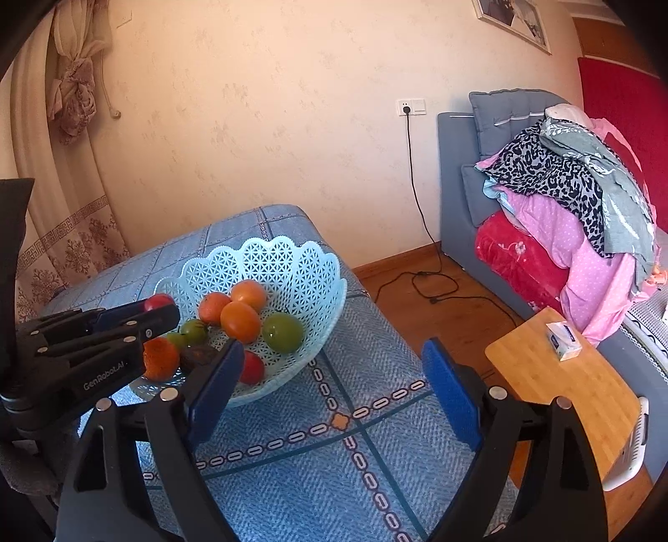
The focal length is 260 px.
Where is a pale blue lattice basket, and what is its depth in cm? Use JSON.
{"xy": [302, 281], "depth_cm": 26.4}
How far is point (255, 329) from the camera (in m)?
0.218
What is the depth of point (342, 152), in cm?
111.6
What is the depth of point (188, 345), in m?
0.209
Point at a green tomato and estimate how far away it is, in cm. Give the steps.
Position in the image: (282, 330)
Edge pixels: (267, 317), (298, 348)
Apparent size = √((298 − 267)² + (348 − 317)²) = 44 px
True size ≈ 3.7 cm
Depth = focal length × true size ÷ apparent size = 260 × 3.7 ÷ 44 = 21.9 cm
